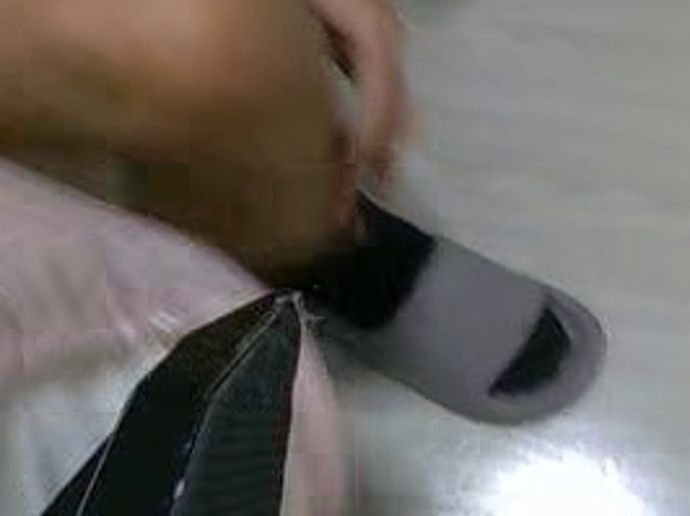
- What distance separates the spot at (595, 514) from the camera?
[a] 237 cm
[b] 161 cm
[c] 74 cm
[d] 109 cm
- c
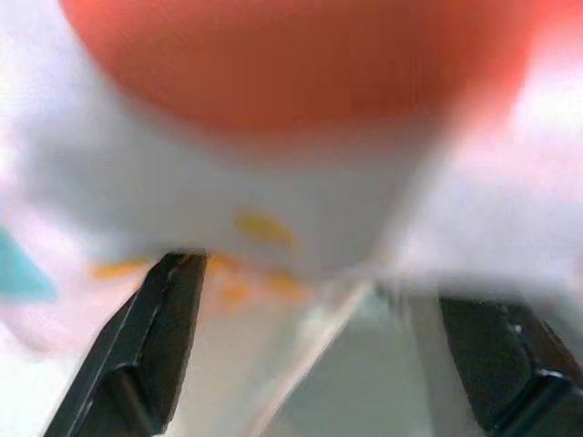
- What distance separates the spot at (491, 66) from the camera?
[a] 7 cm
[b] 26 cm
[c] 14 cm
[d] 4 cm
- a
